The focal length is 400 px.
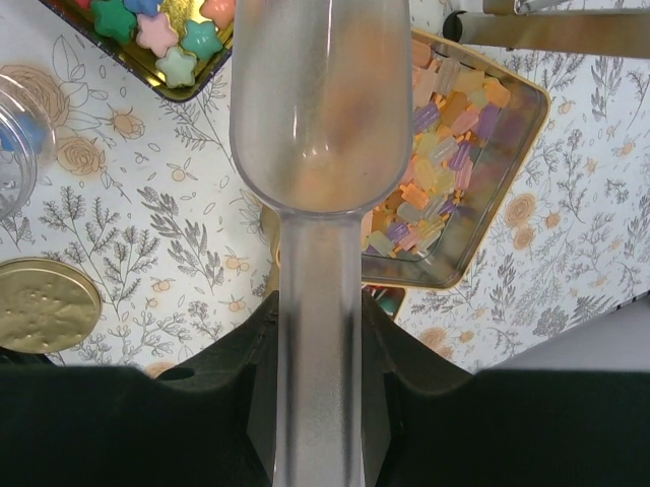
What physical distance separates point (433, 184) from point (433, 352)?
0.283 meters

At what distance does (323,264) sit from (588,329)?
65.5cm

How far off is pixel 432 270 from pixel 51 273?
1.042 feet

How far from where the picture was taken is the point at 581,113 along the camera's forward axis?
0.384 metres

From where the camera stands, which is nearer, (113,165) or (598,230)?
(113,165)

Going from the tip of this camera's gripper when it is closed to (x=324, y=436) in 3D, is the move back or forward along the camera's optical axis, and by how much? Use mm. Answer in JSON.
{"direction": "back", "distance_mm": 39}

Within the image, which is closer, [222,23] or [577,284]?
[222,23]

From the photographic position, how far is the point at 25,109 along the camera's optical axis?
9.66 inches

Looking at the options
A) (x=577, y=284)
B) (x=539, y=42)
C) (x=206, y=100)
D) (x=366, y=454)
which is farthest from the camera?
(x=577, y=284)

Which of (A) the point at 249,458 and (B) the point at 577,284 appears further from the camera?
(B) the point at 577,284

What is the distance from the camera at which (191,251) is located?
328 millimetres

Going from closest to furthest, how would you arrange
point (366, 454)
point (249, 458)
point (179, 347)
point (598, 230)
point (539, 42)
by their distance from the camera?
1. point (249, 458)
2. point (366, 454)
3. point (539, 42)
4. point (179, 347)
5. point (598, 230)

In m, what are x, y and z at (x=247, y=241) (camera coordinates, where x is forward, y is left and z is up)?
(0.340, 0.066, 0.005)

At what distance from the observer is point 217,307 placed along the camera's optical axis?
1.195 feet

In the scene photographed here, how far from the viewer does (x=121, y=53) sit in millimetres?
233

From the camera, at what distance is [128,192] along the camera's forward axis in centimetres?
29.0

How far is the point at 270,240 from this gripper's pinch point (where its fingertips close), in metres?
0.203

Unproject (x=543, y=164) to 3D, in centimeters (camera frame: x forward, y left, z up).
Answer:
(40.2, -22.2, 8.4)

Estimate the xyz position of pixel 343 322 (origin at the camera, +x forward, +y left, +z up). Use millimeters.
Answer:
(111, -5, -21)

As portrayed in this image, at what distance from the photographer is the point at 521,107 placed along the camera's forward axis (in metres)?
0.322

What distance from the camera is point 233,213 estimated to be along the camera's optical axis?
32.3cm

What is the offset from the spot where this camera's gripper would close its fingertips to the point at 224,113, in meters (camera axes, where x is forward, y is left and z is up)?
(0.134, 0.070, 0.115)

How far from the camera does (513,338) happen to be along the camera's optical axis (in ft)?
1.768

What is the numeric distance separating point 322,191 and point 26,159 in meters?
0.258

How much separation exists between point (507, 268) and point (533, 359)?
0.210 m

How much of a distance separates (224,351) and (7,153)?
0.260 meters

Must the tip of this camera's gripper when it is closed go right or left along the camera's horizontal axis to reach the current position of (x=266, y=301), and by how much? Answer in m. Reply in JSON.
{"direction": "left", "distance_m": 0.018}
